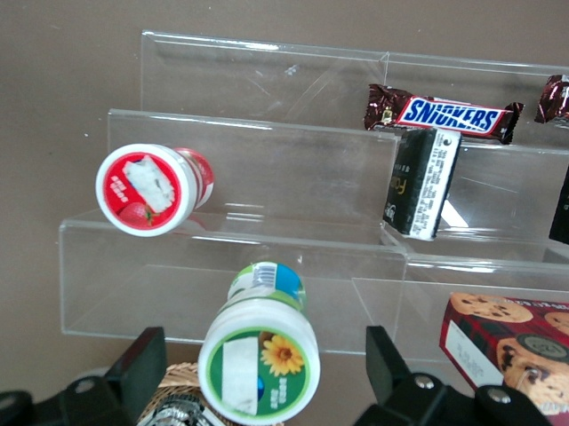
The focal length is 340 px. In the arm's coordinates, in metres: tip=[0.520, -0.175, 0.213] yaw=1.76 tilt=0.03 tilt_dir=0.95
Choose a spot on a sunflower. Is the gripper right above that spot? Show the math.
Sunflower: pixel (260, 364)
Spot straight below the gripper: (267, 331)
Gap right in the picture ≈ -0.003 m
Gap up in the picture ≈ -0.012 m
Picture right, in the arm's axes = (cos(yaw), sin(yaw)) = (cos(1.76), sin(1.76)) = (-0.188, 0.982)
Picture up, in the arm's axes = (-sin(yaw), cos(yaw)) = (-0.982, -0.188)
Move = gap right × picture right + gap up × picture up = -0.003 × (-0.188, 0.982) + (-0.012) × (-0.982, -0.188) = (0.012, -0.001) m
Goal = tip + move = (0.520, -0.175) + (0.012, -0.001) = (0.532, -0.176) m
Length of the move = √(0.012² + (-0.001)²) = 0.012 m
Lined up (within 0.02 m)? 0.012 < 0.02, so yes
